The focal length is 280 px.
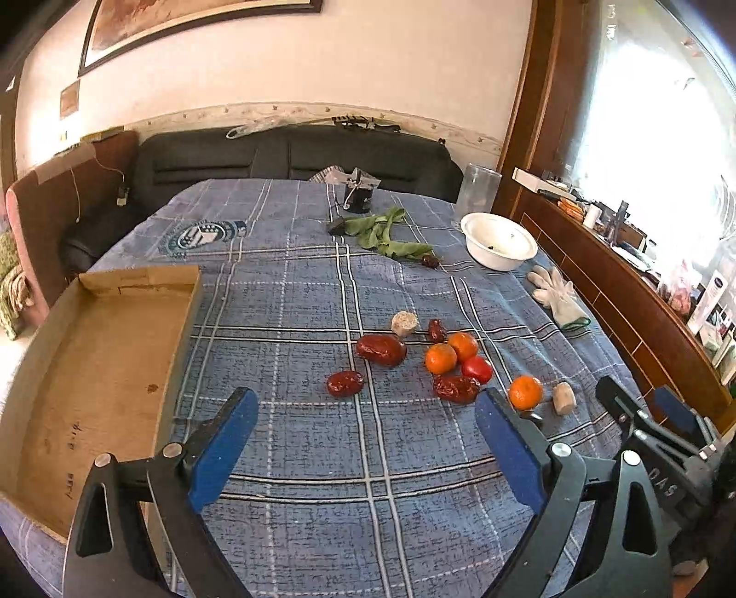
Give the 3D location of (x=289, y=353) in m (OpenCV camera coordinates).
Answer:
(-0.073, 0.042, 0.260)

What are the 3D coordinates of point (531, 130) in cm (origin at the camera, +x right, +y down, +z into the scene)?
(78.3, -85.2, 97.9)

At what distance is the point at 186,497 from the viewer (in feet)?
0.15

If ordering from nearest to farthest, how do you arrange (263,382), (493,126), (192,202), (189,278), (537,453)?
(537,453) → (263,382) → (189,278) → (192,202) → (493,126)

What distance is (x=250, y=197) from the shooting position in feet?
1.81

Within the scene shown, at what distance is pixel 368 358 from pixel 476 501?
161mm

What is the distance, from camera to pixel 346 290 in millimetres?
341

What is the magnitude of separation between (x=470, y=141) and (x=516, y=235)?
124.4 centimetres

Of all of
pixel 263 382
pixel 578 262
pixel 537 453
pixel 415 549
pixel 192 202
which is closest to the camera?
pixel 537 453

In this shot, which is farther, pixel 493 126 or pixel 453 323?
pixel 493 126

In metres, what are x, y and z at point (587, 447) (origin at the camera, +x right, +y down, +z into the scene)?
(0.235, 0.146, 0.206)

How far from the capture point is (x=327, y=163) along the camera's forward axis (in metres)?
1.21

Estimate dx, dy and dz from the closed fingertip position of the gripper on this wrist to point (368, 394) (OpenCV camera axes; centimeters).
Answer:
(0.2, 3.9, 11.0)

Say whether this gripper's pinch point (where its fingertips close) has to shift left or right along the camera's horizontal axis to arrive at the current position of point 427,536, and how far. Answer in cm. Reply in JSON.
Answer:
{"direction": "right", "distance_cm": 4.2}

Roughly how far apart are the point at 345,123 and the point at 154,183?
1.08 metres

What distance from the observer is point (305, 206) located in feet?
1.79

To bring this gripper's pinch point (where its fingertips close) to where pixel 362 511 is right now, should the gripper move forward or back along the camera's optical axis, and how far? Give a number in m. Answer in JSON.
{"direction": "forward", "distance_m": 0.029}

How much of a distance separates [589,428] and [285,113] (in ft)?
5.62

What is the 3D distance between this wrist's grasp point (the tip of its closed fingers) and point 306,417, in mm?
108

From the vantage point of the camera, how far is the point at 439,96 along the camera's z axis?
1.20 m

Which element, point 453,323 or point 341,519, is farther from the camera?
point 453,323

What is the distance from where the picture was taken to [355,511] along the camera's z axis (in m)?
0.16

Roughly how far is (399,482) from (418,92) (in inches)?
66.19

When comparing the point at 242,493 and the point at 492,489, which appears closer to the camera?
the point at 242,493

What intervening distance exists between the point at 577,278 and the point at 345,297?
0.76 m

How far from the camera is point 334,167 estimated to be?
111.4 cm

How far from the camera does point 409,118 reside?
1.28 m
